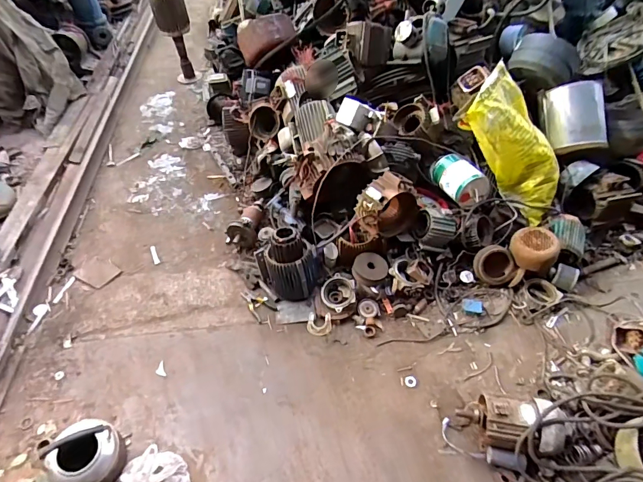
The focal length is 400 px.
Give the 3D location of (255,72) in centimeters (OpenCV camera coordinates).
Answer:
(-43.0, -109.4, 260.2)

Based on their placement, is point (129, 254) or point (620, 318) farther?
point (129, 254)

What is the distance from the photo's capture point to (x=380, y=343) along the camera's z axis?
5.492ft

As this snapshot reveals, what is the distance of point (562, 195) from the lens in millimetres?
2060

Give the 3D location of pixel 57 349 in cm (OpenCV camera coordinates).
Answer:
(-110.5, 45.4, 167.0)

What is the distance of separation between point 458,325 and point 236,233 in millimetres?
1138

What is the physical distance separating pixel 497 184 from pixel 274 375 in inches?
56.19

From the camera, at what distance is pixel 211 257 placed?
6.714ft

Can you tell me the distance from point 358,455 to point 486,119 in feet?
4.907

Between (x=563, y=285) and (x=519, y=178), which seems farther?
(x=519, y=178)

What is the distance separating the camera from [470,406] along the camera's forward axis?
1.439 meters

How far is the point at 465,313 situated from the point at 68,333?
5.648 feet

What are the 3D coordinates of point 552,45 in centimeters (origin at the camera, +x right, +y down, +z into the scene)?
(121.1, -102.5, 210.7)

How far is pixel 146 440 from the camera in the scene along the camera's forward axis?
4.683ft

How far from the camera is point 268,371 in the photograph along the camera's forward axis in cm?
159.1

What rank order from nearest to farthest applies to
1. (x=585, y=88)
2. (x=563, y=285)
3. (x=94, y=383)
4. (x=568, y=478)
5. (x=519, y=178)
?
(x=568, y=478) < (x=94, y=383) < (x=563, y=285) < (x=519, y=178) < (x=585, y=88)

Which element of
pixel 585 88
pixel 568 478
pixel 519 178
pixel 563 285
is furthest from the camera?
pixel 585 88

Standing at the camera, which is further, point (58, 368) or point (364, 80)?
point (364, 80)

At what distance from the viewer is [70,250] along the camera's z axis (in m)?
2.082

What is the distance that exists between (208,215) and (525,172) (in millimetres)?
1675

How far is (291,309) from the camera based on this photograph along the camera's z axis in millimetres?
1769

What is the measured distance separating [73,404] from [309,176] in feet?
4.288

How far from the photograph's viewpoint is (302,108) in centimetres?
196.1
